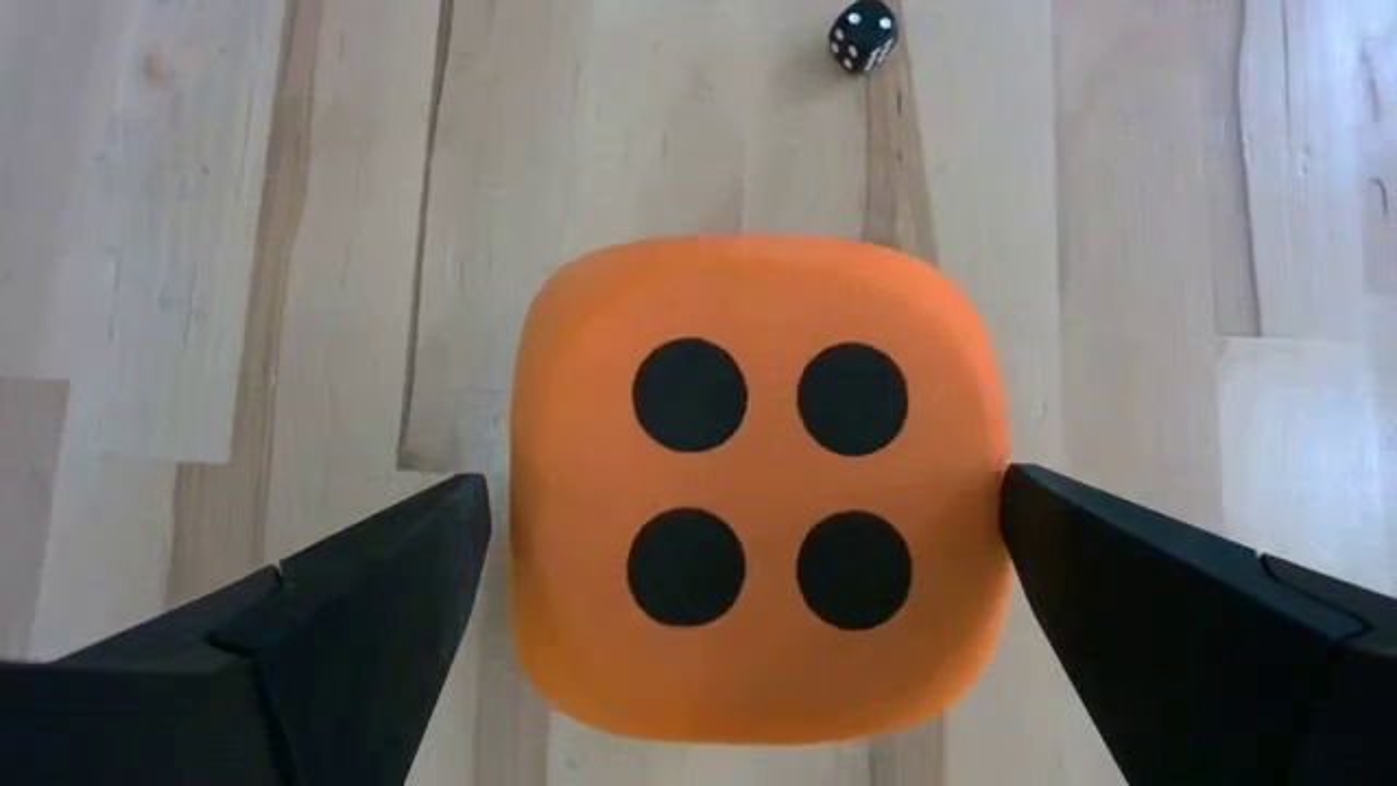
The width of the orange-red die @ [758, 461] is 73 millimeters.
Of the orange-red die @ [758, 461] and the small black die @ [861, 57], the one in front from the camera's view is the orange-red die.
